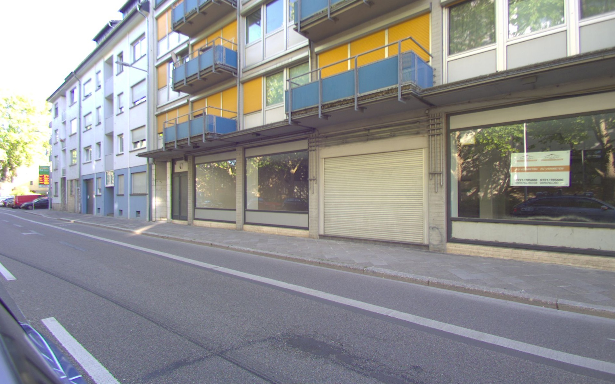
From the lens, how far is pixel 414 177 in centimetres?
841

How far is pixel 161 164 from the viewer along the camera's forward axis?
61.4 feet

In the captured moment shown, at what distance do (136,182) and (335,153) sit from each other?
1579 centimetres

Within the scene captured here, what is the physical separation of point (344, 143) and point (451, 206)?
11.8 ft

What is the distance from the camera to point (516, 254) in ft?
22.6

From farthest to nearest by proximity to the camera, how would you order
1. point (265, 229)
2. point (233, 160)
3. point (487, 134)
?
point (233, 160) → point (265, 229) → point (487, 134)

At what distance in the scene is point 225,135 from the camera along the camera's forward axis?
12.3 meters

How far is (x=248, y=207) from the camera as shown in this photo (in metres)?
13.3

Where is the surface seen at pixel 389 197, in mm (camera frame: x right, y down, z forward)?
(2423, 179, 8898)

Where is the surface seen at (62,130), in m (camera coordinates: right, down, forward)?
(-25.70, -6.30, 34.20)

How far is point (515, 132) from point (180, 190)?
1463cm

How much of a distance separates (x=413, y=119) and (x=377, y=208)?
2.54 meters

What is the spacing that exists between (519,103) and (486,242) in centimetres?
305

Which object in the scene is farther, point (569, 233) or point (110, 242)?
point (110, 242)

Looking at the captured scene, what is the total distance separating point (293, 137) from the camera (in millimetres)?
11176

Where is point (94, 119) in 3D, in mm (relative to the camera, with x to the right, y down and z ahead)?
(-17003, -5665, 26139)

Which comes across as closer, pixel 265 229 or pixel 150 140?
pixel 265 229

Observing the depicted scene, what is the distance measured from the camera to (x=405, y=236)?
28.1ft

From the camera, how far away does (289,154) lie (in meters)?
12.1

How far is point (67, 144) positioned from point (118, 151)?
46.6 feet

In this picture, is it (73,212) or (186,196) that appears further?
(73,212)

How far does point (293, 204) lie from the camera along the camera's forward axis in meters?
21.1

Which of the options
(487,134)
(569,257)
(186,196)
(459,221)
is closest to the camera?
(569,257)
